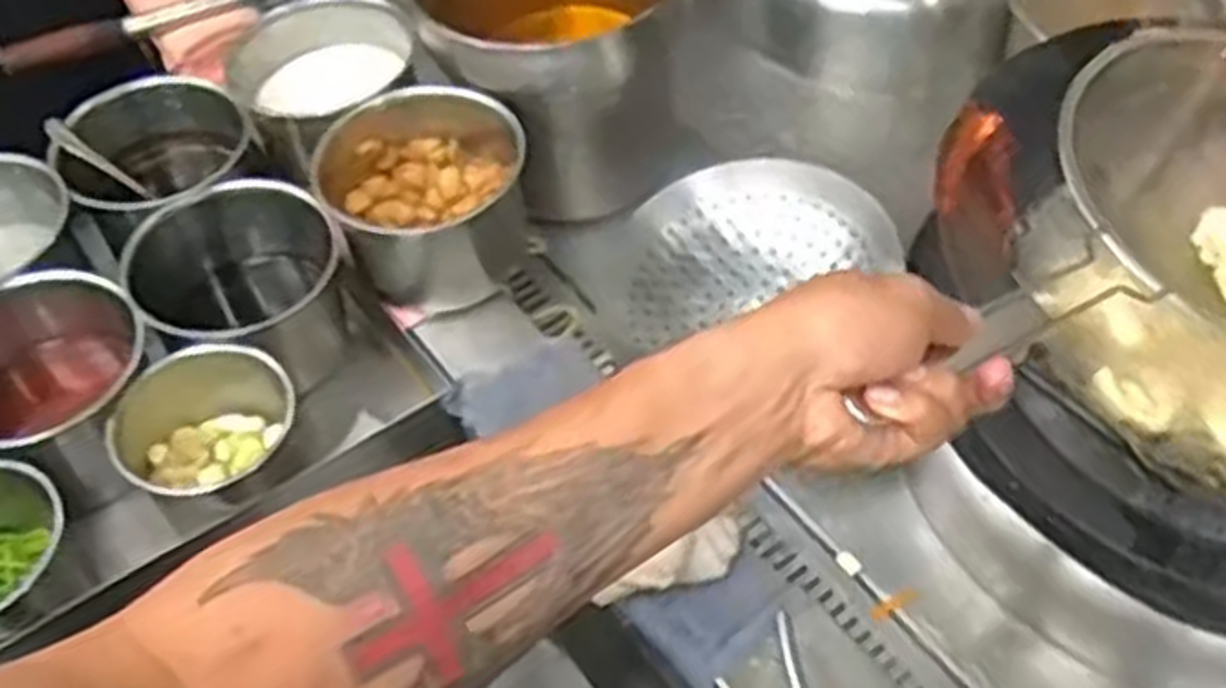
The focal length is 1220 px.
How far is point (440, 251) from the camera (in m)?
0.908
